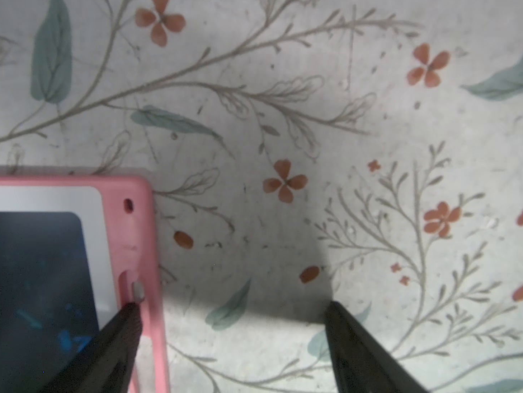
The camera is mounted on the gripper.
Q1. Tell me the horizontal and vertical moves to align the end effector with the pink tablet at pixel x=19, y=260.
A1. Left: 7.7 centimeters / up: 2.3 centimeters

